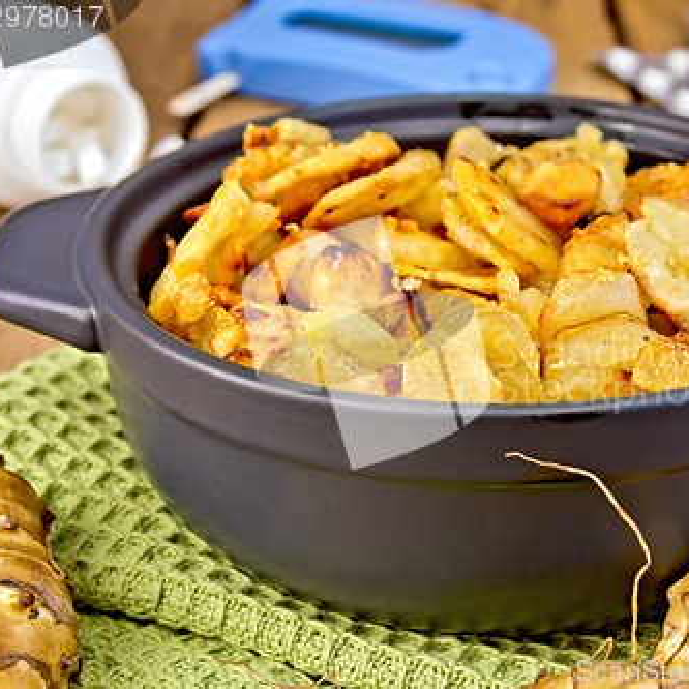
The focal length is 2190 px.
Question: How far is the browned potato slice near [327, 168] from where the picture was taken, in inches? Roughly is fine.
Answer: ~20 in.

